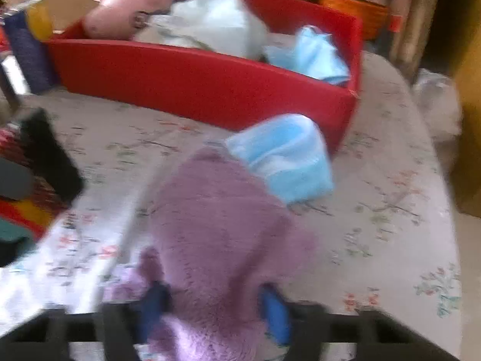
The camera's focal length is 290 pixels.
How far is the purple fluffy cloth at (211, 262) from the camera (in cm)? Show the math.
True size ≈ 10.0 cm
Opposite edges: (161, 353), (259, 178)
Size in pixels = √((259 - 161)² + (353 - 178)²) = 201 px
Distance = focal length · true size / size in pixels = 290 · 10.0 / 201 = 14.4 cm
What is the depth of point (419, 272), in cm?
16.1
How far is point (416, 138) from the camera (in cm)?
21.9
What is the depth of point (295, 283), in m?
0.163
